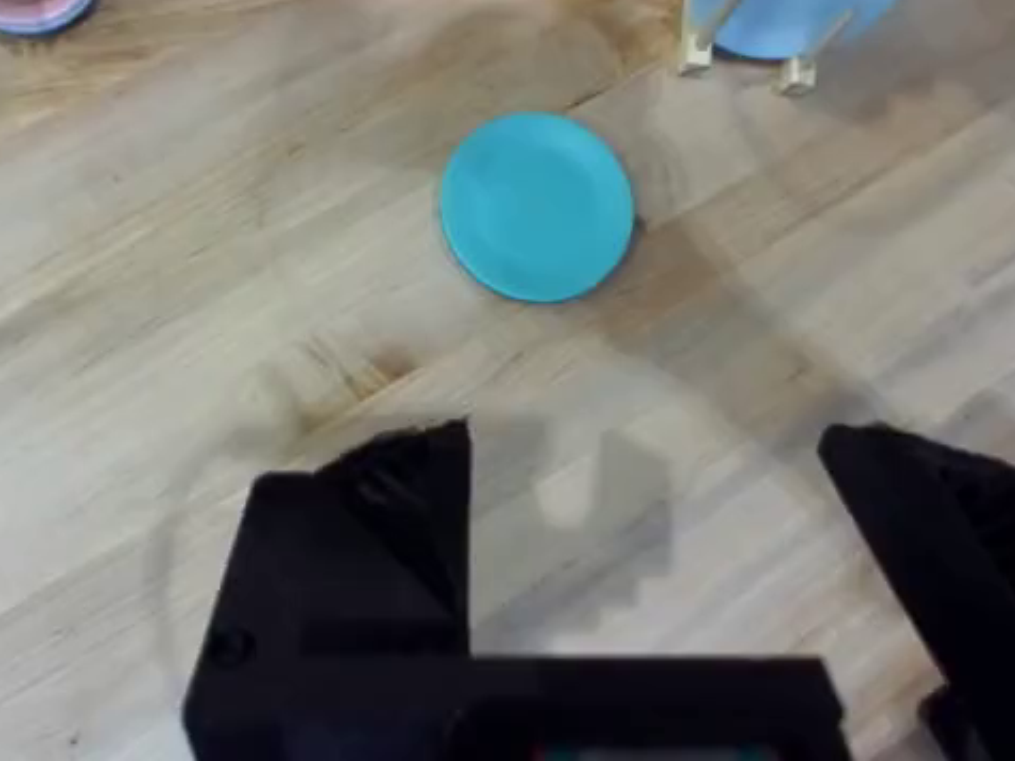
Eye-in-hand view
Camera-to-light blue plate at (535,195) range, in millimetres? Roughly is fine. Format: JSON
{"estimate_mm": 460}
is the light blue plate at (535,195) thinner than 200 millimetres across
Format: JSON
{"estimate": true}
